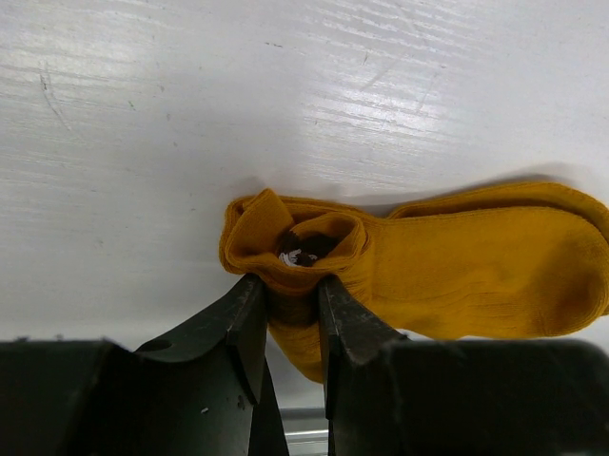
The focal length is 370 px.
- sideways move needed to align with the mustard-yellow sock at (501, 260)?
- right by 9 cm
